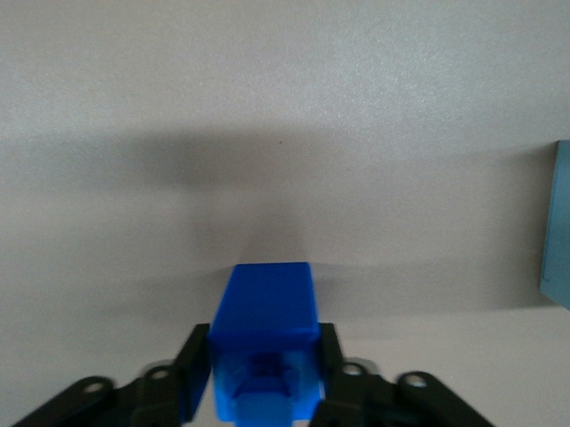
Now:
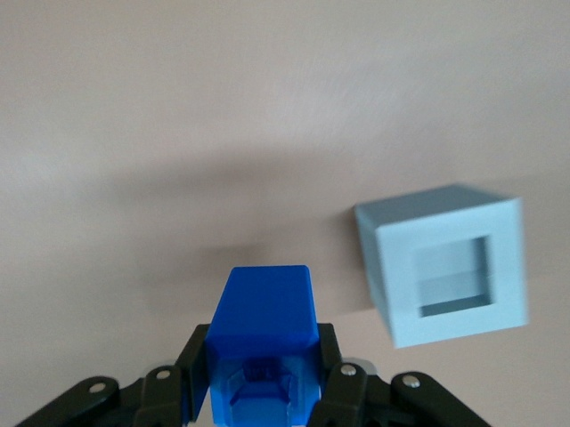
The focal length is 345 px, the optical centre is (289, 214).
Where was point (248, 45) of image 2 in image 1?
out of view
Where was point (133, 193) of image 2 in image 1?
[204, 71]
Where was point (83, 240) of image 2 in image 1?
[106, 142]
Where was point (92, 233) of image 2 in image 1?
[123, 132]
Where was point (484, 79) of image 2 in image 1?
out of view
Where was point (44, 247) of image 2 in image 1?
[40, 145]
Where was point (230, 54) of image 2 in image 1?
out of view
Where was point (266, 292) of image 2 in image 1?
moved
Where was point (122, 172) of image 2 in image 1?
[192, 30]
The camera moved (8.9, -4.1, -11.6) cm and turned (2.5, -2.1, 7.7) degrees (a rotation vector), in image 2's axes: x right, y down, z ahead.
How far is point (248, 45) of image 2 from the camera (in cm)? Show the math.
Match in image 1: out of view, so can't triangulate
Estimated depth ≈ 26.9 cm
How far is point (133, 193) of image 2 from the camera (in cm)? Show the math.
Match in image 1: (204, 71)
Lens distortion: small
With the camera's turn undone = (204, 71) rotated by (-2.5, 2.1, -7.7) degrees = (202, 101)
Shift in y = 101 - 193 = -92 px
Pixels from centre = 101 - 214 = -113 px
Depth = (focal length × move down - pixels from centre × move ahead) / shift = (345 × (-4.1) - (-113) × (-11.6)) / (-92) = (-1414.5 - 1310.8) / (-92) = -2725.3 / (-92) = 29.6 cm
